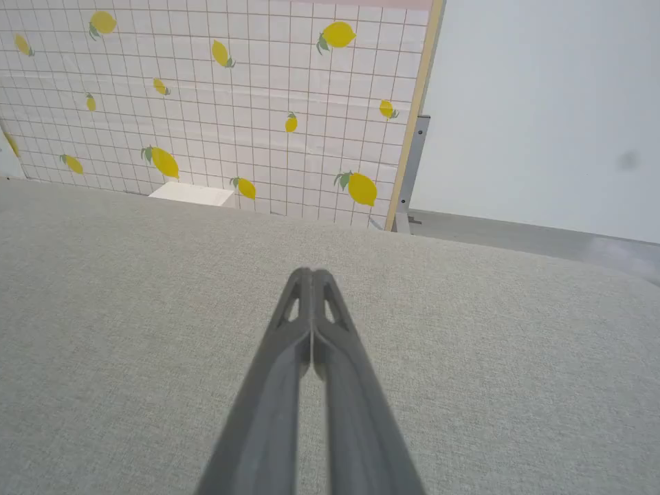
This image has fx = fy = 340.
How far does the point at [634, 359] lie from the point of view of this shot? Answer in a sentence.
The estimated depth of the point at [634, 359] from the camera is 12.0 inches.

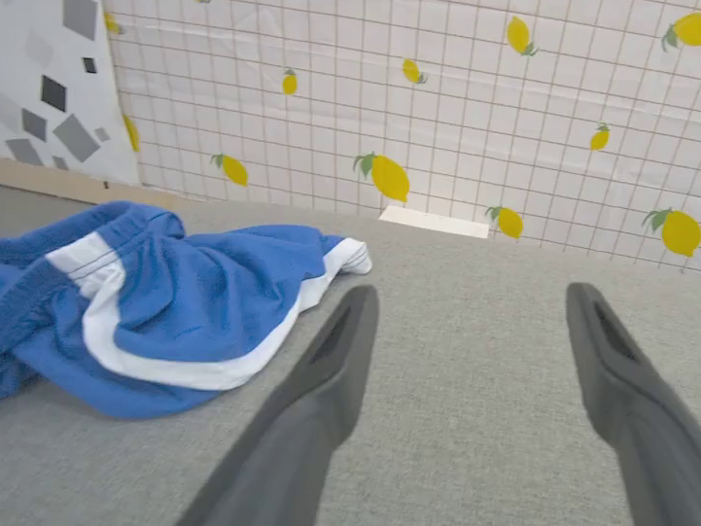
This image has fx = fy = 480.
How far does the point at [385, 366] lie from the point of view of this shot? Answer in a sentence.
The estimated depth of the point at [385, 366] from the camera is 11.2 inches.

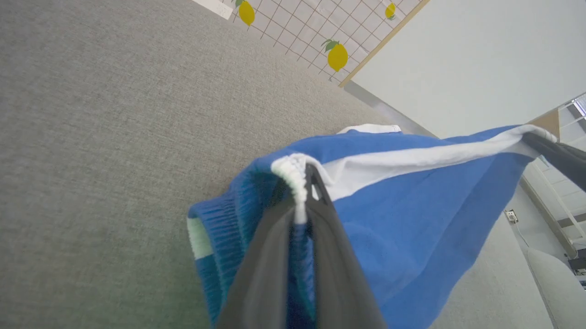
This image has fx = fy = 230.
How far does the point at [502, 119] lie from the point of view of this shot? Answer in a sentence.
The estimated depth of the point at [502, 119] from the camera is 47.6 inches.

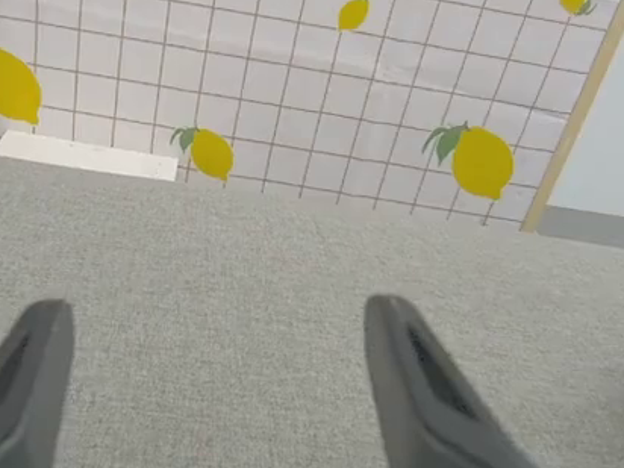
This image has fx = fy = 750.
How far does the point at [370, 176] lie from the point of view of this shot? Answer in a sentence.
The estimated depth of the point at [370, 176] from the camera is 37.5 inches.

